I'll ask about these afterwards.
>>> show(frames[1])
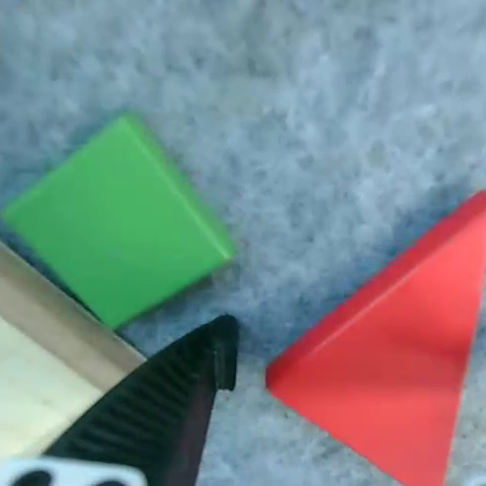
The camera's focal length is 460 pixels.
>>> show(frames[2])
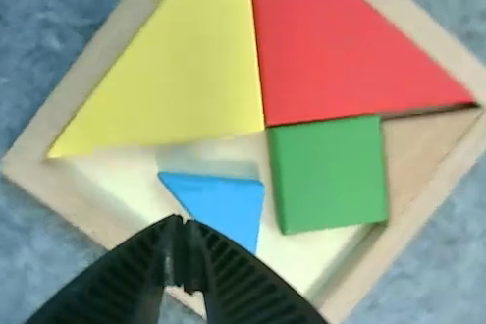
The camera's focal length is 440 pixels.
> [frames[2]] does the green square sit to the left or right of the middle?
right
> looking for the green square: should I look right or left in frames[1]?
left
